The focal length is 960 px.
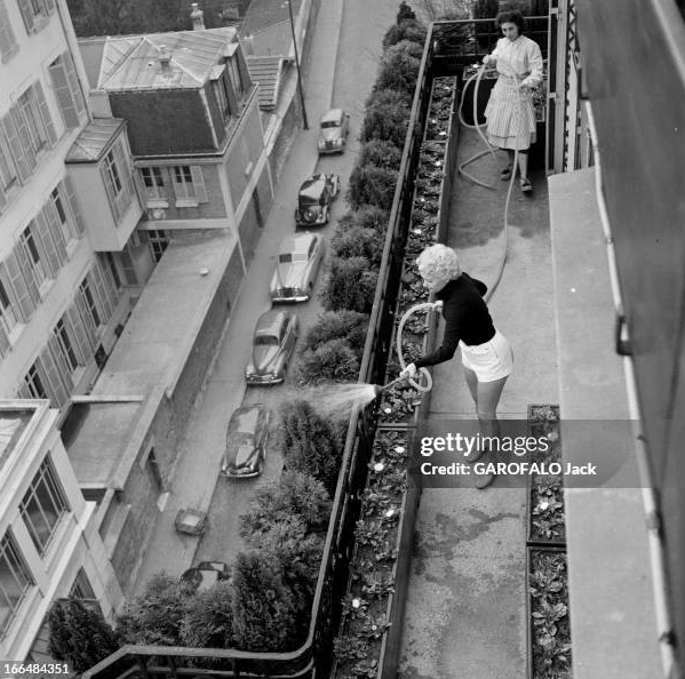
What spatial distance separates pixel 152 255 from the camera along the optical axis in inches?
1297

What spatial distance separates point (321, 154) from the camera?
138 ft

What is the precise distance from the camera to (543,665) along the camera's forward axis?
8314mm

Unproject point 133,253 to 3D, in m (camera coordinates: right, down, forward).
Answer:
(-6.92, -2.86, 31.69)

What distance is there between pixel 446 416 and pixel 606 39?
756 cm

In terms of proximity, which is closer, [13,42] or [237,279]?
[13,42]

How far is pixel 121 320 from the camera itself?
31324 mm

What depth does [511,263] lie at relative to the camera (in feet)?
47.6

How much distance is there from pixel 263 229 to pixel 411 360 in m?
25.3

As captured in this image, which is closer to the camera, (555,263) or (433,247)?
(555,263)

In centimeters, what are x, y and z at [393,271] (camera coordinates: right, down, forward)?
(74, -98, 1379)

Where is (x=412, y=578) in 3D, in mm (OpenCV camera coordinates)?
(735, 2523, 10089)

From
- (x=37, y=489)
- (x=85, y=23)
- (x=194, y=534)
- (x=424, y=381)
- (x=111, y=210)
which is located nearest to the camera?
(x=424, y=381)

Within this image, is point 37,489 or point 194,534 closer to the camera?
point 37,489

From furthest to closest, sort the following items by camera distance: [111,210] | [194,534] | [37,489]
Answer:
[111,210]
[194,534]
[37,489]

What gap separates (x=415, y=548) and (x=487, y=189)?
318 inches

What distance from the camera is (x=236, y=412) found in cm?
2706

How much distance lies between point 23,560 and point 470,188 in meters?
10.2

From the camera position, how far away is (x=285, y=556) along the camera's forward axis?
1014cm

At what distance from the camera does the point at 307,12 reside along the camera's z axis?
4938 centimetres

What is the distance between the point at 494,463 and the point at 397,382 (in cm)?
144

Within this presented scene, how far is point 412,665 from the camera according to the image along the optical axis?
936 centimetres

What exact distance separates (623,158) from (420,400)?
739cm
